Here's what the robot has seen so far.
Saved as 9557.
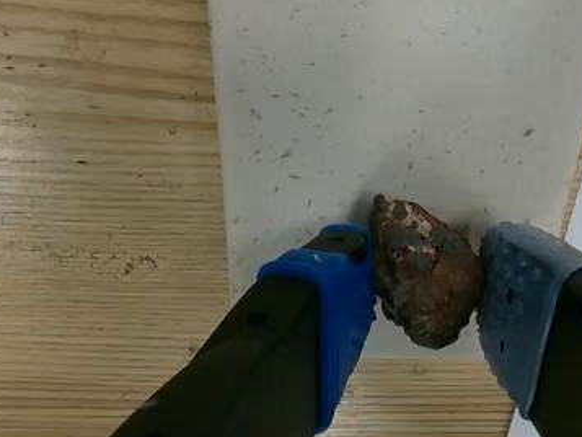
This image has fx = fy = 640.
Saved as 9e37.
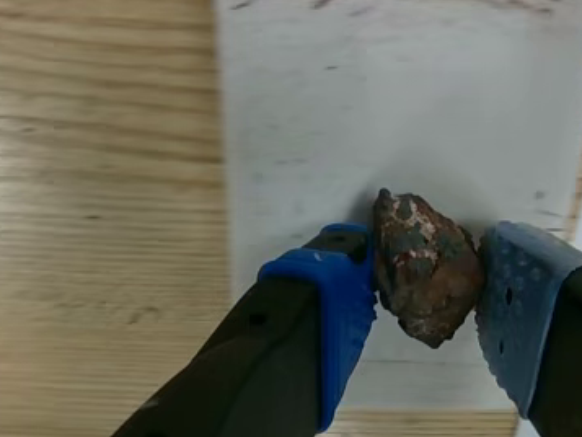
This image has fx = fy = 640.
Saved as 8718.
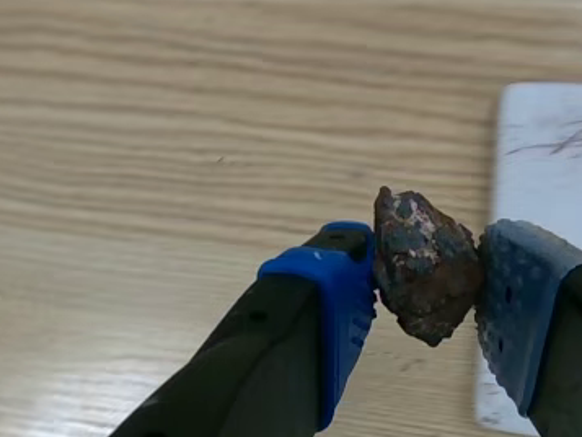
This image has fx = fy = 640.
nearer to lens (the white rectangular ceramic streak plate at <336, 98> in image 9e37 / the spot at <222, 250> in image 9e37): the white rectangular ceramic streak plate at <336, 98> in image 9e37
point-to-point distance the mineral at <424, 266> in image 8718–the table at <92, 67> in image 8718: 6.0 in
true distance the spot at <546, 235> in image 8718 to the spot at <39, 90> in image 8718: 7.2 in
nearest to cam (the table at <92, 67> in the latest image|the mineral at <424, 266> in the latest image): the mineral
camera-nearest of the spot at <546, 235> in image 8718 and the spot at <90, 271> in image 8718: the spot at <546, 235> in image 8718
